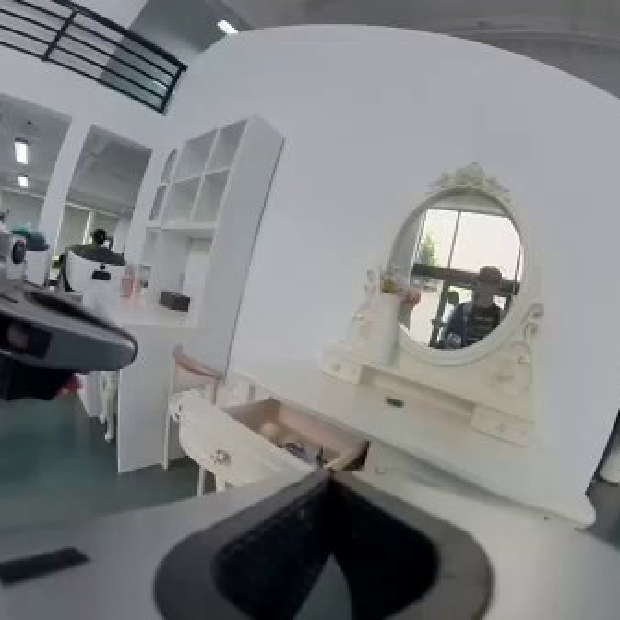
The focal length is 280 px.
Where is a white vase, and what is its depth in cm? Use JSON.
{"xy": [382, 310], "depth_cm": 92.5}
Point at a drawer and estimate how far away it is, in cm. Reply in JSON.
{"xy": [235, 443], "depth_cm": 50.4}
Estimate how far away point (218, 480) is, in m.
0.531
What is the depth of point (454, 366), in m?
0.888
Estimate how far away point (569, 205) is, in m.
0.709
